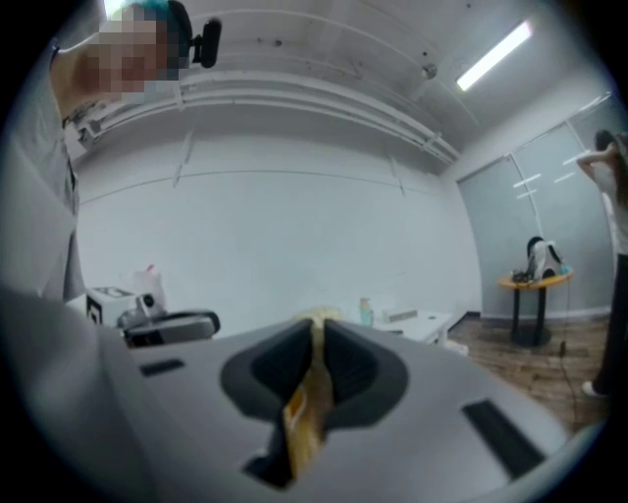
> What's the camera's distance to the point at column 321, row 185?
It's roughly 137.4 cm from the lens.
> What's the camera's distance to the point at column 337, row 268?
It's roughly 124.9 cm from the lens.
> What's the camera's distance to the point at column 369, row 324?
It's roughly 99.4 cm from the lens.
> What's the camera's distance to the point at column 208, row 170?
It's roughly 108.1 cm from the lens.
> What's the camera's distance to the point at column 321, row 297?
It's roughly 116.2 cm from the lens.
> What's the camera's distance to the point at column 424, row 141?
It's roughly 153.9 cm from the lens.
